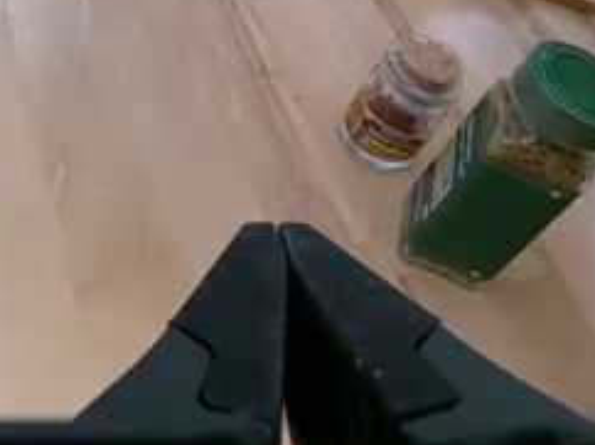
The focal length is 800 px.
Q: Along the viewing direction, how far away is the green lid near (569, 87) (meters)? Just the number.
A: 0.288
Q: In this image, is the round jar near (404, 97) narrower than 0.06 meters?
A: yes
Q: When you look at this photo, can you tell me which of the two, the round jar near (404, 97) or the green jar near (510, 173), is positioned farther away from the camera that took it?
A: round jar
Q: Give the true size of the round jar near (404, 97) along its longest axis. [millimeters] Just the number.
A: 64
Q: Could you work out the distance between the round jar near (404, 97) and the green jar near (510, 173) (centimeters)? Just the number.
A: 7.0
